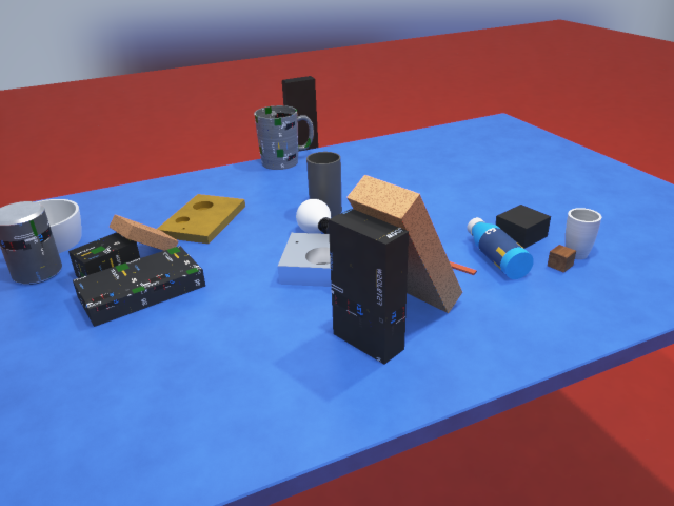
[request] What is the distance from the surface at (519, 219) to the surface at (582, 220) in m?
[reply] Around 0.105m.
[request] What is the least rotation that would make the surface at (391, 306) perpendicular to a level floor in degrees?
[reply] Around 0°.
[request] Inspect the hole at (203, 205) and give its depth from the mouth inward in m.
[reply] Around 0.013m.
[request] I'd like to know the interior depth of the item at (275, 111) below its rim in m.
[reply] Around 0.113m.
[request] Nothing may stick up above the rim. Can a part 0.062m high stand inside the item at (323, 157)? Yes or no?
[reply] Yes.
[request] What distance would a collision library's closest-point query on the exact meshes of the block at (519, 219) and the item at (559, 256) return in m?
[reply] Around 0.052m.
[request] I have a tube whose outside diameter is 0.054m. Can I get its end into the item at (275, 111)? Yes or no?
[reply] Yes.
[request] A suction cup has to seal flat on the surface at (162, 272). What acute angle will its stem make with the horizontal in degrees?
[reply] Around 90°.
